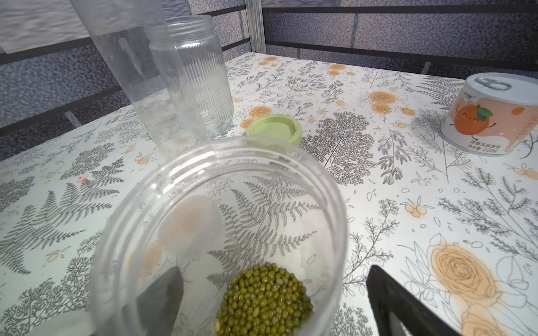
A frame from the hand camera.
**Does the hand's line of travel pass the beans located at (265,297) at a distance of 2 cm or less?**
no

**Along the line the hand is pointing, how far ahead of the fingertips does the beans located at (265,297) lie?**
It's 0.012 m.

